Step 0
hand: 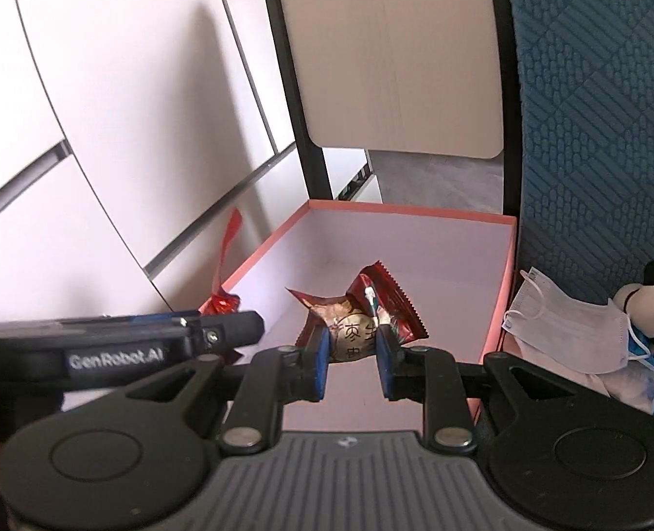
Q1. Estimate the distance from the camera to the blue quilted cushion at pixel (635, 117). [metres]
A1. 0.227

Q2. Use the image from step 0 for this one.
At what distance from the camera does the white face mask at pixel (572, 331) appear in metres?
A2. 0.343

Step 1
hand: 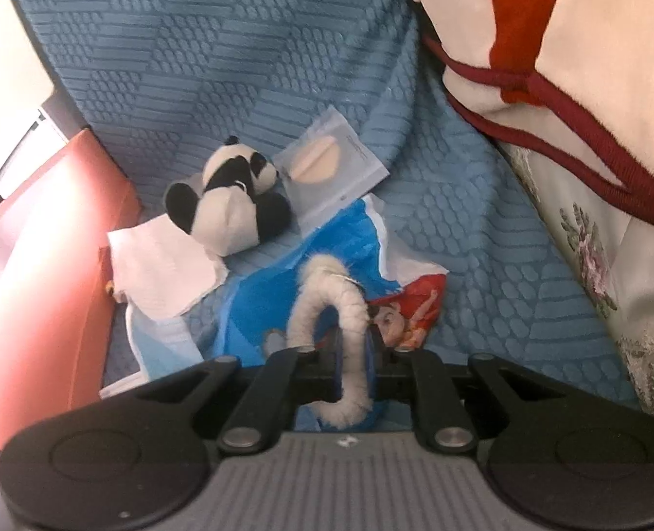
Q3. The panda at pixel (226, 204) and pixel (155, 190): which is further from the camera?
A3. pixel (155, 190)

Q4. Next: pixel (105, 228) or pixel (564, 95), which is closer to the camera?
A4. pixel (564, 95)

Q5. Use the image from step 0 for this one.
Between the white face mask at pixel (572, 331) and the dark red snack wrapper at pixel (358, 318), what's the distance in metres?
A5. 0.339

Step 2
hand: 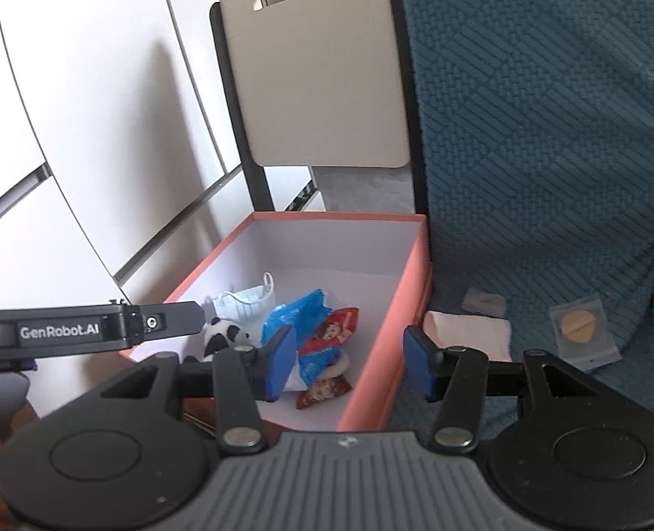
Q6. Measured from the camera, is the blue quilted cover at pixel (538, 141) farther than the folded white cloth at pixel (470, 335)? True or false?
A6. False.

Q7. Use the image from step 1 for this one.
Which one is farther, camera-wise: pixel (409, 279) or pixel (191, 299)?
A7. pixel (191, 299)

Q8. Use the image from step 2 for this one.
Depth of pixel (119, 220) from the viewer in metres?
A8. 0.556

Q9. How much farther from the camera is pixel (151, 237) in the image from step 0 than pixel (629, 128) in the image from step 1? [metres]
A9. 0.441

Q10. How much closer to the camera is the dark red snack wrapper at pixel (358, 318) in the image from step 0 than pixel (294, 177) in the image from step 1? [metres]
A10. 0.159

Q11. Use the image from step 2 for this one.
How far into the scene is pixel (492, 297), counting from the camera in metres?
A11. 0.460

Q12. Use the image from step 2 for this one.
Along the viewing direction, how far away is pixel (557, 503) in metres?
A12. 0.035

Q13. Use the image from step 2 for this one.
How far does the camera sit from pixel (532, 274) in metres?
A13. 0.445

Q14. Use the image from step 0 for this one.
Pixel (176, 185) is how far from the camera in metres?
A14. 0.534

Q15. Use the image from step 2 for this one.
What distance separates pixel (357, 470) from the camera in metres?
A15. 0.050

